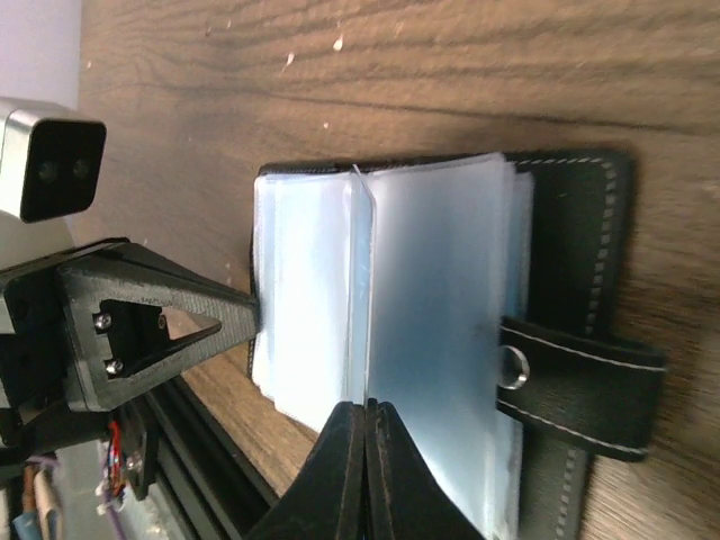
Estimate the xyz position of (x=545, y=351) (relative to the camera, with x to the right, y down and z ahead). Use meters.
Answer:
(0.039, 0.017, 0.091)

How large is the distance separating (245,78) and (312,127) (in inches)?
2.64

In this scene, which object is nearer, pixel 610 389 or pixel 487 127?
pixel 610 389

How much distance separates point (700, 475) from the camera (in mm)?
88

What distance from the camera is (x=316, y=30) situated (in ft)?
0.582

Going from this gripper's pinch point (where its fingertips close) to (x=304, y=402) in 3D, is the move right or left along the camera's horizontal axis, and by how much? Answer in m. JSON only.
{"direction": "left", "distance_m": 0.022}

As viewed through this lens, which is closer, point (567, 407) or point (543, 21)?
point (567, 407)

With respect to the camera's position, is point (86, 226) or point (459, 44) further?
point (86, 226)

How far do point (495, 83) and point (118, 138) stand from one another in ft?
1.224

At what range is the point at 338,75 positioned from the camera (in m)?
0.168

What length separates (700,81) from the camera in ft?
0.286

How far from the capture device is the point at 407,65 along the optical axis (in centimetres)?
14.3

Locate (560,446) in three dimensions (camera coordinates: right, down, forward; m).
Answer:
(0.049, 0.042, 0.104)

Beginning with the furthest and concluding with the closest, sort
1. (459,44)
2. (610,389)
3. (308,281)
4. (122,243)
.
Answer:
(122,243)
(308,281)
(459,44)
(610,389)

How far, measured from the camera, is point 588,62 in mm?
102

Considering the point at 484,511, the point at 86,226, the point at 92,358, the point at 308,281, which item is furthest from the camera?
the point at 86,226

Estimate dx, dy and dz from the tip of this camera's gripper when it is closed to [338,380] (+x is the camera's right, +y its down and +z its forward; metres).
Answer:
(-0.008, 0.003, 0.053)

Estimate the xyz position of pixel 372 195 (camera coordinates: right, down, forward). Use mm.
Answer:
(4, -22, 128)

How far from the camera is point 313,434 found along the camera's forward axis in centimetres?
18.6

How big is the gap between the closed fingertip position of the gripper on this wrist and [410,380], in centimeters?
2.7

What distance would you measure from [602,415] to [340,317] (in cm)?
8.1

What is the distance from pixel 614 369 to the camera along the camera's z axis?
0.083 metres

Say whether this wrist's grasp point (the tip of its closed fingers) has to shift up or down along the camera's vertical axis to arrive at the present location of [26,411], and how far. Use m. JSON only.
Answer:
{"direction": "down", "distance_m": 0.022}

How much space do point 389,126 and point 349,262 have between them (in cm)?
5.0

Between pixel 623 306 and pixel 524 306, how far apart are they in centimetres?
2.1

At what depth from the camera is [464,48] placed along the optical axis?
127mm

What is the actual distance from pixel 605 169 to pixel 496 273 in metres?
0.034
